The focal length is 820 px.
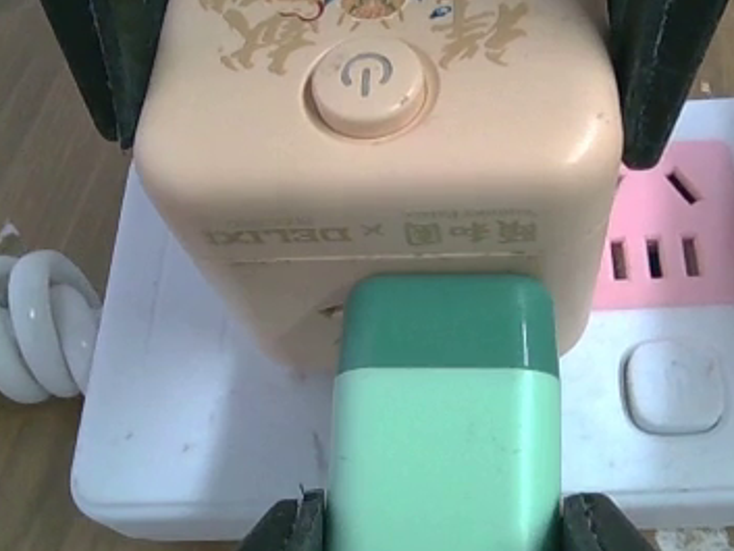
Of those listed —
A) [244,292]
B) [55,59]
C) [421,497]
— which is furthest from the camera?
[55,59]

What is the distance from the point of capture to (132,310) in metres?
0.155

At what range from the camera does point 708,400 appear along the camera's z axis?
0.420 feet

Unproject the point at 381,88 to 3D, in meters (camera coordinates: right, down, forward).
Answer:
(0.002, -0.020, 0.089)

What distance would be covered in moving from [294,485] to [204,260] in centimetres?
4.9

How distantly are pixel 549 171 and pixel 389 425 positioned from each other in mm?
33

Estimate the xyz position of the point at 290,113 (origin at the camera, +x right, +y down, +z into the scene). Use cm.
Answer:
(-0.8, -1.8, 9.2)

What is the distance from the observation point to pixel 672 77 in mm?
89

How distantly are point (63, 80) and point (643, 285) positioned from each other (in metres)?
0.166

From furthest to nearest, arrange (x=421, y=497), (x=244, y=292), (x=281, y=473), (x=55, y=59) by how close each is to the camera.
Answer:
1. (x=55, y=59)
2. (x=281, y=473)
3. (x=244, y=292)
4. (x=421, y=497)

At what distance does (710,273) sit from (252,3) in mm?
89

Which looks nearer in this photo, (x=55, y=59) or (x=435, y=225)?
(x=435, y=225)

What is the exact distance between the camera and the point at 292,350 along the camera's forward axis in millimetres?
127

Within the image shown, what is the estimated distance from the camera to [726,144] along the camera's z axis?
0.147 meters

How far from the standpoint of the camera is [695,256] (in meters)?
0.140

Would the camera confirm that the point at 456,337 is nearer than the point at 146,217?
Yes

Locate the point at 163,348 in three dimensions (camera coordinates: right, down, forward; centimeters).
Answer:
(-3.6, 1.3, 15.0)

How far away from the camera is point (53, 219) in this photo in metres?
0.206

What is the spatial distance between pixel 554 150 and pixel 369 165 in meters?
0.020

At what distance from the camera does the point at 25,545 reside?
171mm

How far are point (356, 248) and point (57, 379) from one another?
0.306 feet

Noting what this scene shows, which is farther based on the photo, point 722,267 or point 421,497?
point 722,267

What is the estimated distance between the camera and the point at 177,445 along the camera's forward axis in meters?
0.142
